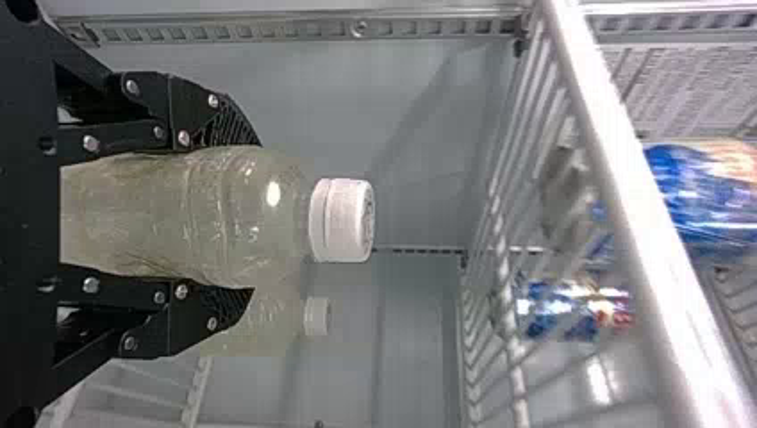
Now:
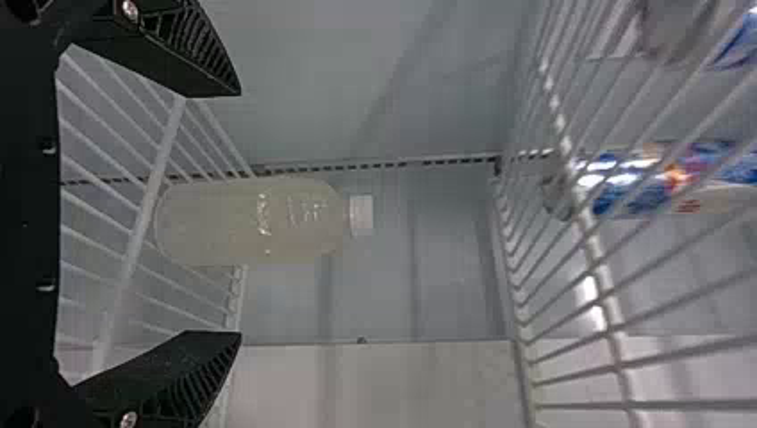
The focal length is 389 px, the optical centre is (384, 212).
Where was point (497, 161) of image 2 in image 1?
[463, 254]
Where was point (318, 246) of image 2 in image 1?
[273, 344]
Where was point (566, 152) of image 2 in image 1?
[503, 278]
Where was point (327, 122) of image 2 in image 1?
hidden
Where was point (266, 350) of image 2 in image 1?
out of view
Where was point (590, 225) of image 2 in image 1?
[518, 354]
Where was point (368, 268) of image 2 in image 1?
[334, 350]
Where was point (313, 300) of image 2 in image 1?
[277, 379]
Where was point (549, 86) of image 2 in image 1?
[494, 211]
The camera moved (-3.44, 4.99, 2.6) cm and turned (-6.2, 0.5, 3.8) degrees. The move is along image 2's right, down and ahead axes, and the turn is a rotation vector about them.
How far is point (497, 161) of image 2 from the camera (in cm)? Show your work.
Same point in image 1: (463, 254)
Lens distortion: small
Corrected for the turn = (463, 254) rotated by (6.2, -0.5, -3.8) degrees = (460, 207)
Disparity in y = 207 - 161 = 46 px
Pixels from centre = 207 - 212 = -5 px
Depth = (focal length × move down - pixels from centre × move ahead) / disparity = (389 × 4.99 - (-5) × 2.6) / 46 = (1941.11 - (-13)) / 46 = 1954.11 / 46 = 42.5 cm
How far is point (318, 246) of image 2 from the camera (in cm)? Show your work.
Same point in image 1: (273, 344)
Lens distortion: small
Corrected for the turn = (273, 344) rotated by (6.2, -0.5, -3.8) degrees = (280, 306)
Disparity in y = 306 - 246 = 60 px
Pixels from centre = 306 - 212 = 94 px
Depth = (focal length × move down - pixels from centre × move ahead) / disparity = (389 × 4.99 - 94 × 2.6) / 60 = (1941.11 - 244.4) / 60 = 1696.71 / 60 = 28.3 cm
